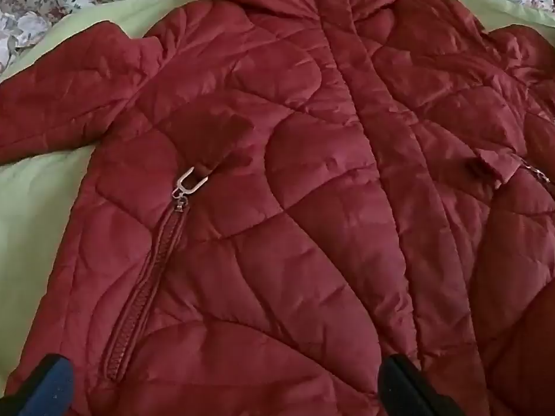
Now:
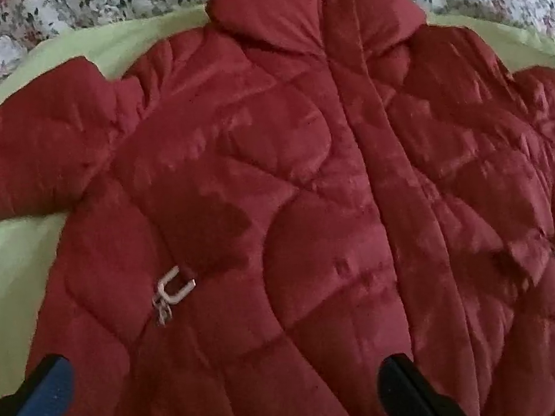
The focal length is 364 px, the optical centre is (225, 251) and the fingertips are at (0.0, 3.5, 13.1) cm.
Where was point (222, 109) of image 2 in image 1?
[229, 57]
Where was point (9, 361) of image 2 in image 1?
[38, 267]
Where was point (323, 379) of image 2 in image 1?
[318, 245]
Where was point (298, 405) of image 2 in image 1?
[297, 265]
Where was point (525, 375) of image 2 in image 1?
[505, 258]
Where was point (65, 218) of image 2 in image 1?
[93, 147]
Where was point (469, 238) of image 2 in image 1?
[444, 148]
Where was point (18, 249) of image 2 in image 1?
[50, 177]
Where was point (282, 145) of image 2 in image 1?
[279, 80]
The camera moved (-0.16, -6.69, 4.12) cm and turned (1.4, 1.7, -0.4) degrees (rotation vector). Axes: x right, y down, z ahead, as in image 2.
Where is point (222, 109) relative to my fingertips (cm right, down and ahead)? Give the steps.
In image 1: (229, 57)
Lens distortion: too large to triangulate
Estimated depth ≈ 29.5 cm
Right of the camera ≈ -0.3 cm
Down from the camera ≈ -12.2 cm
From the fingertips = (right, down, depth) - fingertips = (-0.3, -12.2, 29.5) - (0.0, 3.5, 13.1) = (-0.3, -15.7, 16.4) cm
Between the fingers? no
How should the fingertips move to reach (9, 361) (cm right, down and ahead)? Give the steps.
In image 1: (38, 267)
Lens distortion: too large to triangulate
Estimated depth ≈ 23.3 cm
Right of the camera ≈ -16.5 cm
Down from the camera ≈ 8.4 cm
From the fingertips = (right, down, depth) - fingertips = (-16.5, 8.4, 23.3) - (0.0, 3.5, 13.1) = (-16.5, 4.9, 10.2) cm
Between the fingers? no
